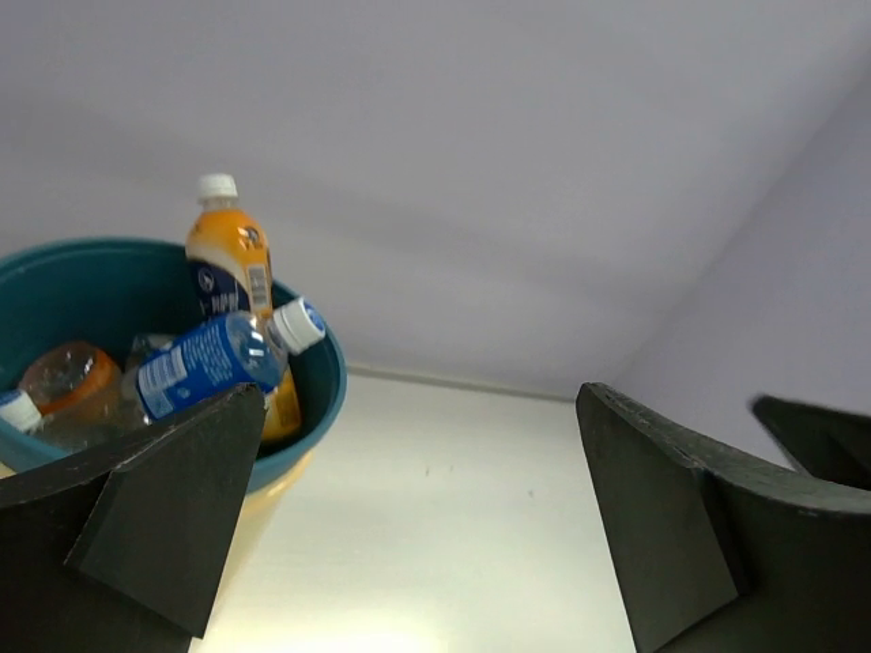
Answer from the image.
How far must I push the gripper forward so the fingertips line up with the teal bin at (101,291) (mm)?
212 millimeters
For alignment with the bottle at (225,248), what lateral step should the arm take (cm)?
left: 15.4 centimeters
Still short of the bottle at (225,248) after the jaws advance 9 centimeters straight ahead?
yep
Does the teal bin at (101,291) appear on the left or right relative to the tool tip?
left
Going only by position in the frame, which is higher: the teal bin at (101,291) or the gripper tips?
the teal bin at (101,291)
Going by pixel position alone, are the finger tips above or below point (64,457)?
above
